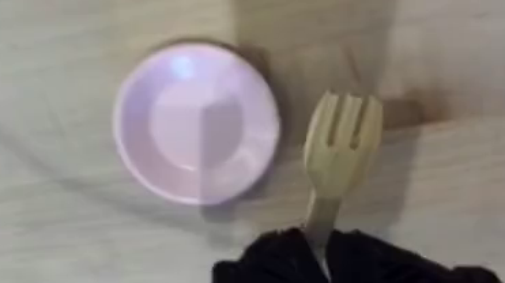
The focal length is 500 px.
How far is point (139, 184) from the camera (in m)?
0.266
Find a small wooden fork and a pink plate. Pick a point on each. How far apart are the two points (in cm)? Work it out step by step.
Small wooden fork: pixel (343, 136), depth ≈ 19.0 cm
Pink plate: pixel (196, 124), depth ≈ 24.2 cm
Offset across the image ≈ 5.9 cm
Depth offset = 24.2 − 19.0 = 5.2 cm
Straight-line distance = √(offset across the image² + depth offset²) = √(5.9² + 5.2²) = 7.9 cm
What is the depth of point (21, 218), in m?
0.278
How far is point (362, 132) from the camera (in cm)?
19.0
